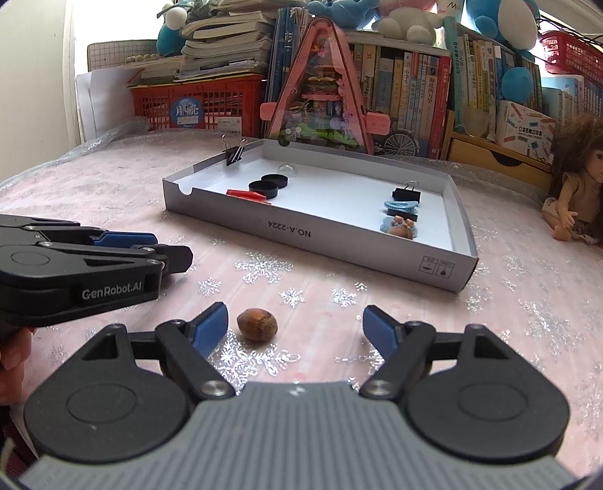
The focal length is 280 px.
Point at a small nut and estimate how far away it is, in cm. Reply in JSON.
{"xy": [257, 324], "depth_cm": 15.2}
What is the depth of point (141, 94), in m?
0.584
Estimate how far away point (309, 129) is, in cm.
43.5
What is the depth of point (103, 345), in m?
0.070
